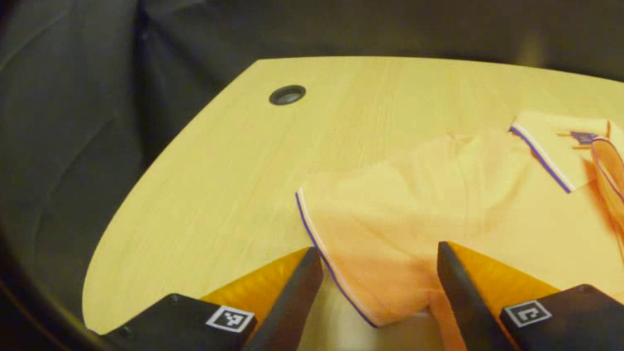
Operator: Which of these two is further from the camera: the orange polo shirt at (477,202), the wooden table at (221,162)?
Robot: The wooden table.
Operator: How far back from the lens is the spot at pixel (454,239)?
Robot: 0.178 meters or so.
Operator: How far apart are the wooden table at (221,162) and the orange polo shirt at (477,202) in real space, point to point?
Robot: 0.272 meters or so.
